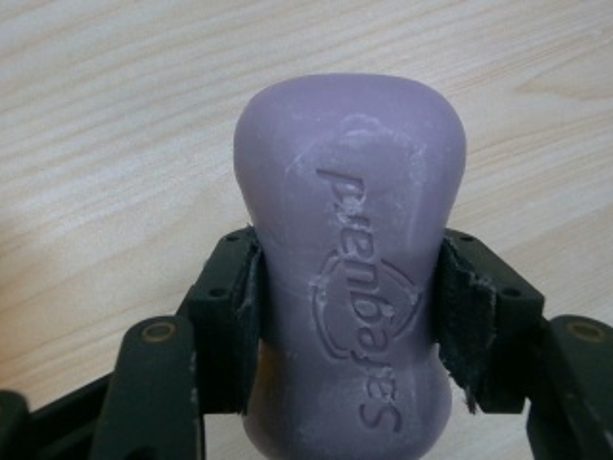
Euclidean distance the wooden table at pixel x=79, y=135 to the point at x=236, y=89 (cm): 6.9
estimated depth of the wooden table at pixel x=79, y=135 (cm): 17.6
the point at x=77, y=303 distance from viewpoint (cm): 16.9
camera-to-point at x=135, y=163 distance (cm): 17.8
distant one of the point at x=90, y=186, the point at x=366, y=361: point at x=90, y=186
